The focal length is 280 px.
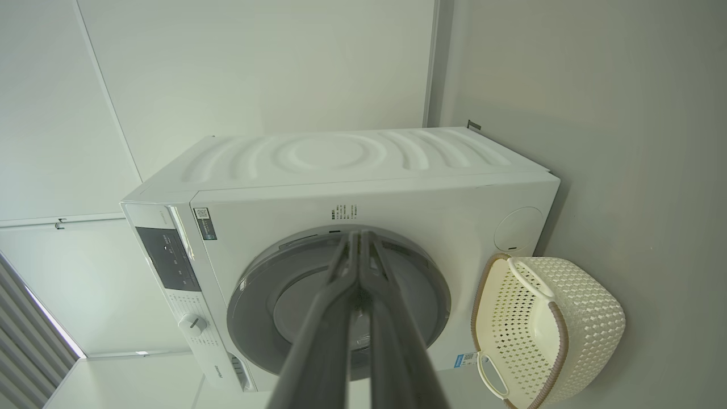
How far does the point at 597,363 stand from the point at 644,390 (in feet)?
0.25

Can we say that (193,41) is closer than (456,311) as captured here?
No

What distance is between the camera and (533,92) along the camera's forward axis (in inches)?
24.37

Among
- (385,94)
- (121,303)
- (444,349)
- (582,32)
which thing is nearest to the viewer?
(582,32)

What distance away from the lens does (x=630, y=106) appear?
409 millimetres

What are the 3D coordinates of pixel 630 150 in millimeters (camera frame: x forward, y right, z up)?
(416, 420, 80)

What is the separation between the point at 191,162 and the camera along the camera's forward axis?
580 millimetres

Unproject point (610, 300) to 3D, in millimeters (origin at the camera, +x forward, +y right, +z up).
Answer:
(443, 414, -163)

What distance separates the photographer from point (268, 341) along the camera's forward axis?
62.8cm

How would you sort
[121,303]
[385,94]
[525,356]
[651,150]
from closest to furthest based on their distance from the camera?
[651,150] < [525,356] < [385,94] < [121,303]

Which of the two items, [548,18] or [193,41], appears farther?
[193,41]

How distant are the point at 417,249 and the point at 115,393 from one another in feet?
5.61

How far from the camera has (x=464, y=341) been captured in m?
0.73

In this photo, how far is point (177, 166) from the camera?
0.56 m

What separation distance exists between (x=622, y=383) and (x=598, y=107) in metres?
0.47

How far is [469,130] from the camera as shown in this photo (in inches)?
32.92

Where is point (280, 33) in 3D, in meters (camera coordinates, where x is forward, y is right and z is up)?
(0.889, -0.253, 0.540)

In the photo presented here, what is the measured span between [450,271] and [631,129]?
389 millimetres

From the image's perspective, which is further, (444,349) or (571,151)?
(444,349)

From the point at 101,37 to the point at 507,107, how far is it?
121.9cm

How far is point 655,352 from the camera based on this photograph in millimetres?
387

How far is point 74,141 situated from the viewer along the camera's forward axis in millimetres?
963

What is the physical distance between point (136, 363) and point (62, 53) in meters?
1.46
